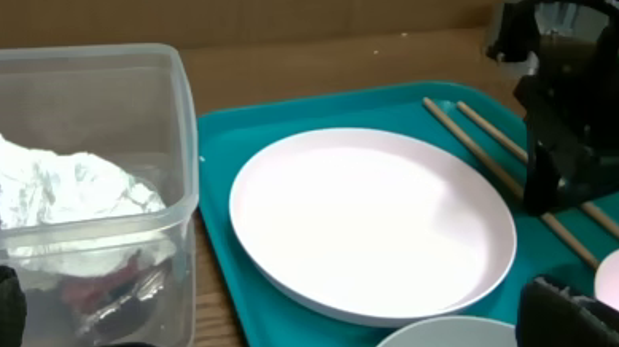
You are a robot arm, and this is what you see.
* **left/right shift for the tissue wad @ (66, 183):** 11.6 centimetres to the left.
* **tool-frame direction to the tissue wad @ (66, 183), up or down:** Down.
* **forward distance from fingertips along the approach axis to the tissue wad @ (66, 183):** 17.0 centimetres.
